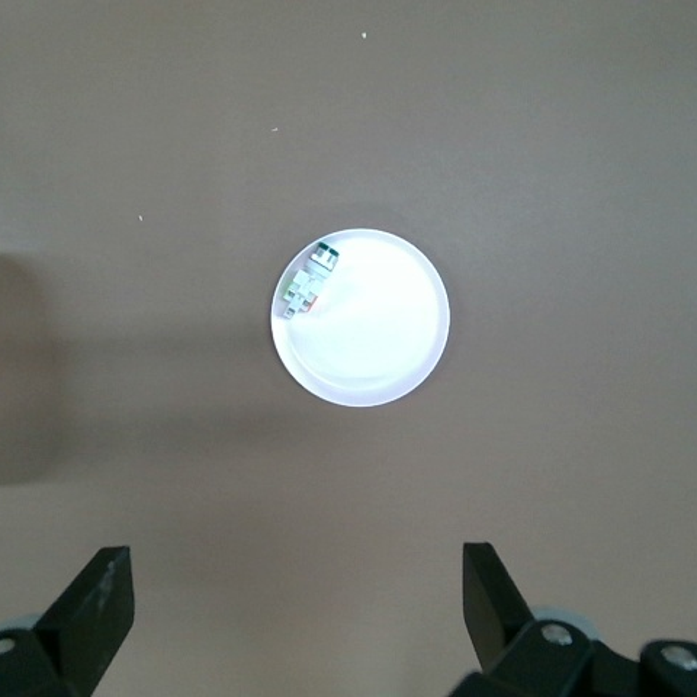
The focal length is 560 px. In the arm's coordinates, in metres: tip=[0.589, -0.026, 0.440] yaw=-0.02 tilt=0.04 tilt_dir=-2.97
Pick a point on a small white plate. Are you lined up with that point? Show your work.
Small white plate: pixel (371, 340)
Spot straight below the gripper: (337, 355)
Gap right in the picture ≈ 0.036 m
Gap up in the picture ≈ 0.016 m
Picture right, in the arm's axes = (cos(yaw), sin(yaw)) = (cos(-0.02), sin(-0.02)) = (1.000, -0.020)
Picture up, in the arm's axes = (-sin(yaw), cos(yaw)) = (0.020, 1.000)
Move = gap right × picture right + gap up × picture up = 0.036 × (1.000, -0.020) + 0.016 × (0.020, 1.000) = (0.036, 0.015) m
Goal = tip + move = (0.589, -0.026) + (0.036, 0.015) = (0.625, -0.011) m
Length of the move = √(0.036² + 0.015²) = 0.039 m
Lined up (within 0.02 m)? 0.039 ≥ 0.02, so no
